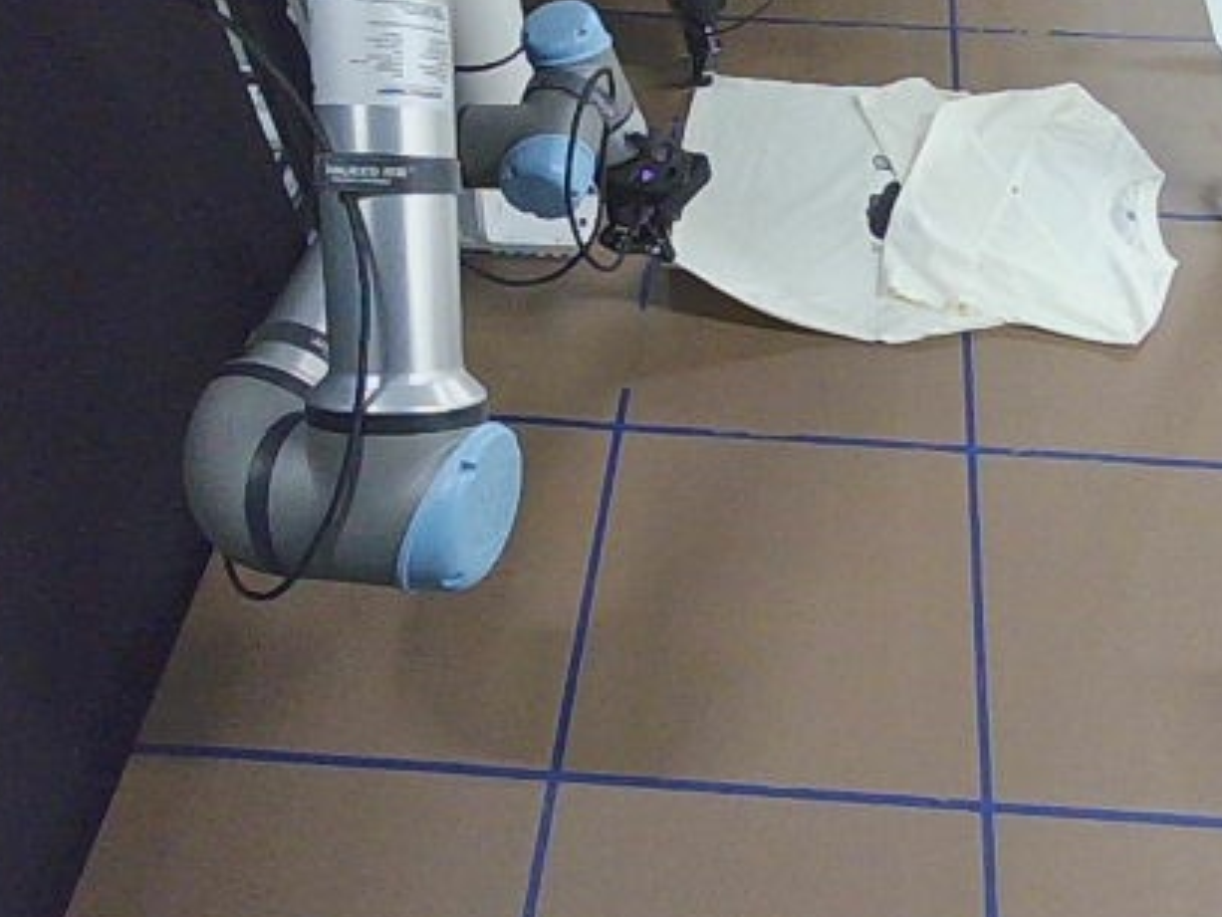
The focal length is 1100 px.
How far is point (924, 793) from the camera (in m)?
1.013
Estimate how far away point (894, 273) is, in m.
1.370
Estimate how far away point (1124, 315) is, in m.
1.339
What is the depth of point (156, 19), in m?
1.050
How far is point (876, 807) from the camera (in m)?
1.002
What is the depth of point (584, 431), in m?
1.246
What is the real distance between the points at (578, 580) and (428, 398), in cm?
46.3
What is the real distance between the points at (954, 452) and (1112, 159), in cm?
55.3
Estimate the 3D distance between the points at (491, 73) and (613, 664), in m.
0.703
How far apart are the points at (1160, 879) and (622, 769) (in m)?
0.489
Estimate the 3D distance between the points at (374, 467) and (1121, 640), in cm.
74.5
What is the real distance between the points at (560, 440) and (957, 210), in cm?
60.9
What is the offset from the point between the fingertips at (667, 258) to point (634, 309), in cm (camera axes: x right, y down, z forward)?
-4.7, 4.8, 7.6
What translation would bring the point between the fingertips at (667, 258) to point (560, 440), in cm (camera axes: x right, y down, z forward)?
-11.7, 21.2, -4.0
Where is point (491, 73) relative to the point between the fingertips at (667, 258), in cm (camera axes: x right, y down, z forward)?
-20.6, -21.7, 0.6
